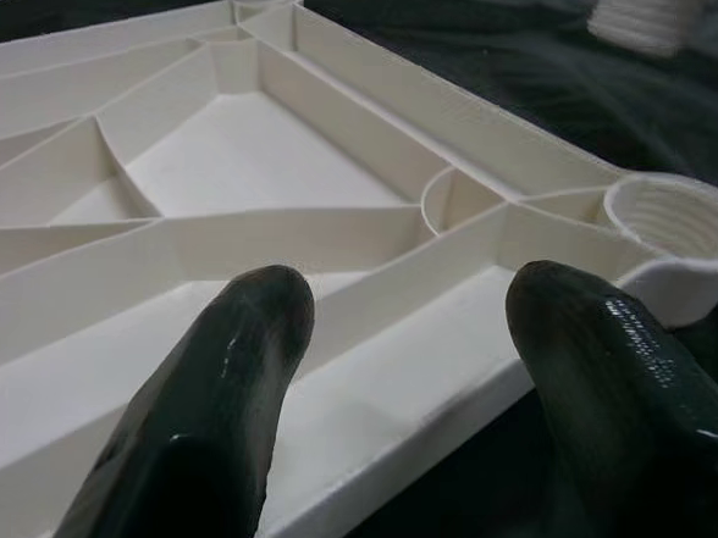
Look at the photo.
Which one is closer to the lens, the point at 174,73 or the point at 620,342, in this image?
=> Between the point at 174,73 and the point at 620,342, the one more in the foreground is the point at 620,342.
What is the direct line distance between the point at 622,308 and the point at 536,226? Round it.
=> The point at 536,226 lies at a distance from the point at 622,308 of about 4 inches.
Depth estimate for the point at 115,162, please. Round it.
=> Along the camera's viewing axis, the point at 115,162 is 9 inches out.
